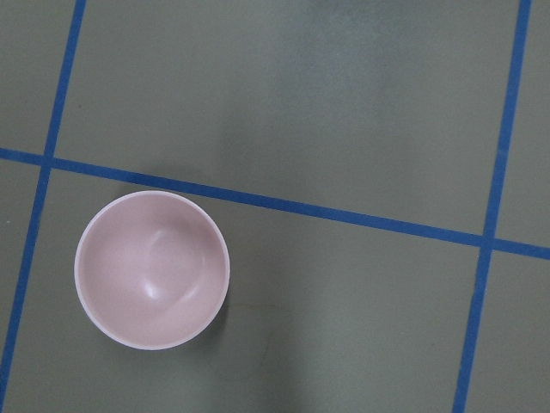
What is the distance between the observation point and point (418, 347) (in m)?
0.32

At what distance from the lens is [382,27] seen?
1.046 ft

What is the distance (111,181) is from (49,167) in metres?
0.06

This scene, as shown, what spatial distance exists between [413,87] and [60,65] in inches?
11.65

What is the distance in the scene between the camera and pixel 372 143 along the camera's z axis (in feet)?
1.05

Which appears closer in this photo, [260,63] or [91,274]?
[91,274]

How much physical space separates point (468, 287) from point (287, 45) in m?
0.24

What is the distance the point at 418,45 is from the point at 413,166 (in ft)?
0.32

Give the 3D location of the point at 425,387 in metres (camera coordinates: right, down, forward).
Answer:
(0.121, 0.147, 0.319)

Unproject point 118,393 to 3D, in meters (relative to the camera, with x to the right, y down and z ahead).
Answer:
(-0.134, 0.161, 0.337)

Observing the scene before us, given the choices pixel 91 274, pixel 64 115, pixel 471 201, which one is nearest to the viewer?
pixel 91 274

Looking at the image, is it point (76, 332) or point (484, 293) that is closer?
point (484, 293)

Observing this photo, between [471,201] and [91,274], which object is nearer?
[91,274]

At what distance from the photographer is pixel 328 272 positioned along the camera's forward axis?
0.32 metres

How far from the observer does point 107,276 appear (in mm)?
300

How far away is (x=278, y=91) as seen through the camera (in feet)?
1.07

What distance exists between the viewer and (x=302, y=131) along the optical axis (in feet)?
1.06

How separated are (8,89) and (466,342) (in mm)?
437

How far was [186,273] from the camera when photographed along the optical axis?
1.064ft

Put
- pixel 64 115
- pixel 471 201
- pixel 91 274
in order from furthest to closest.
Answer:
pixel 64 115, pixel 471 201, pixel 91 274

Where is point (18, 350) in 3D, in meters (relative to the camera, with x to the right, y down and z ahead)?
(-0.223, 0.126, 0.343)

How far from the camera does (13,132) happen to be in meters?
0.34

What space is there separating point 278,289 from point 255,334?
0.04 meters
